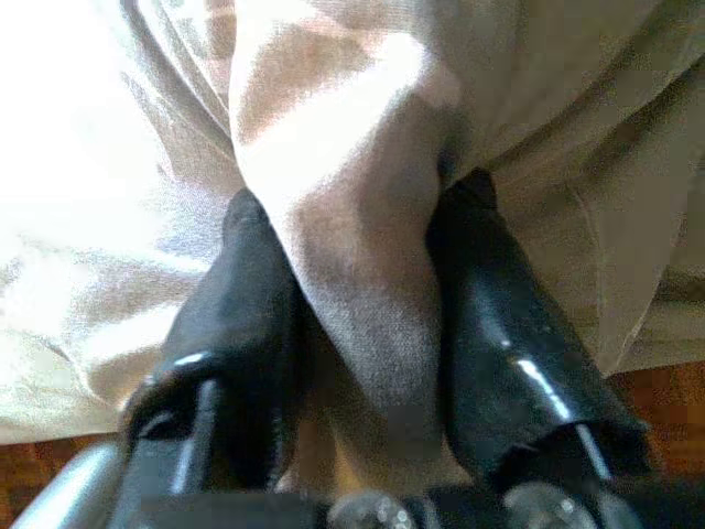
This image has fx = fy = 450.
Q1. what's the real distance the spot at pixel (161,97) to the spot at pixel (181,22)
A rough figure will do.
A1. about 0.02m

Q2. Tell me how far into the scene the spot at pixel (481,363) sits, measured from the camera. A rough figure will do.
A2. about 0.05m

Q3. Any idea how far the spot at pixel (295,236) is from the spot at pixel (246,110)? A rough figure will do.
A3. about 0.02m

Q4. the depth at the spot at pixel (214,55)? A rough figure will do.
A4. about 0.07m

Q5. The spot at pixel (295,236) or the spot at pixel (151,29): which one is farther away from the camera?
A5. the spot at pixel (151,29)

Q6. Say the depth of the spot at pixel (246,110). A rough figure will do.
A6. about 0.06m

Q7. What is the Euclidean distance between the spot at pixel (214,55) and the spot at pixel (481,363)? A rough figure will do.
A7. about 0.06m

